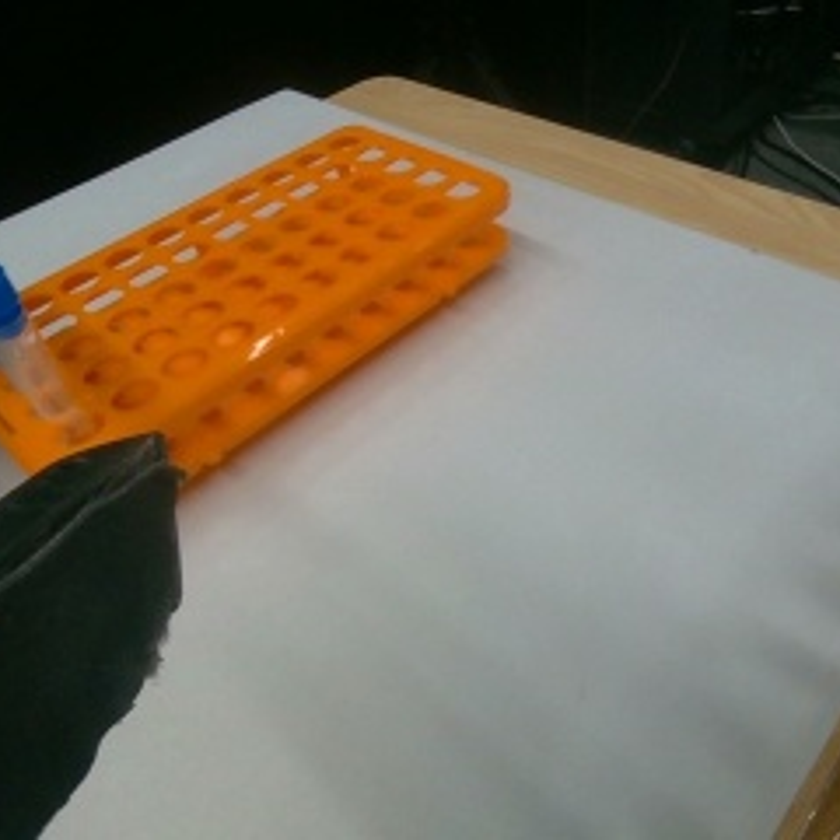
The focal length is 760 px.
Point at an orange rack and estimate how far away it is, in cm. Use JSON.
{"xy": [218, 309], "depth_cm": 32.2}
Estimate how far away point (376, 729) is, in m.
0.234
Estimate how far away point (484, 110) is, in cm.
58.6
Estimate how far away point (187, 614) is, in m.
0.270
